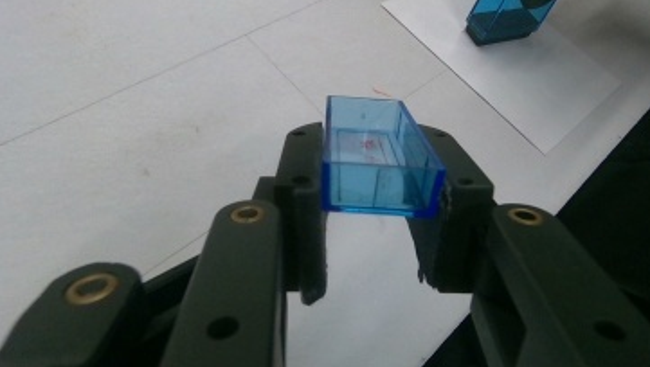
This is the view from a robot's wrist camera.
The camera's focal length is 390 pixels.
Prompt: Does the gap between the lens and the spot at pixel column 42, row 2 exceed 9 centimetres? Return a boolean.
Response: True

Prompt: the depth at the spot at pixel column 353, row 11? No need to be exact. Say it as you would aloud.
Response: Twenty-six centimetres.

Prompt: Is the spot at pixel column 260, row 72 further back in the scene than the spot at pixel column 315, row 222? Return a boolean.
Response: True

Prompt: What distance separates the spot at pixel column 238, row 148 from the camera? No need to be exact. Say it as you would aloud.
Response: Twenty centimetres.

